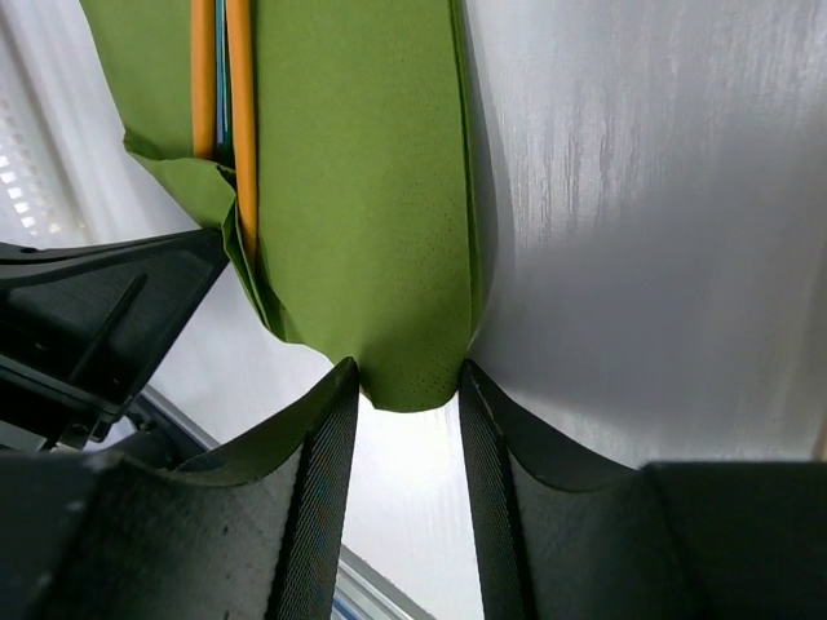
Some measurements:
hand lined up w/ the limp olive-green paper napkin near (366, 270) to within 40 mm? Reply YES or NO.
YES
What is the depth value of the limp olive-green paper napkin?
Estimated at 151 mm.
